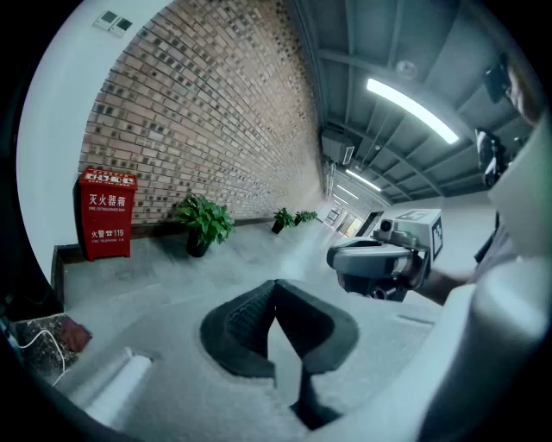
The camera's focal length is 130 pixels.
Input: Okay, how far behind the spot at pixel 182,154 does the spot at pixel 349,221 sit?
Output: roughly 4.54 meters
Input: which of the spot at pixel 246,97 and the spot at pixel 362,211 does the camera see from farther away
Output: the spot at pixel 362,211
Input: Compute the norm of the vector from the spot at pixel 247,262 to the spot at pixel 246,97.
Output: roughly 1.81 meters
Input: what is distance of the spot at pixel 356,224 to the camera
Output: roughly 5.32 meters
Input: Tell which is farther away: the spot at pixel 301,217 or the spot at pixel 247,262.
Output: the spot at pixel 301,217
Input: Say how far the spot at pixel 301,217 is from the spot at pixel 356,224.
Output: roughly 2.77 meters
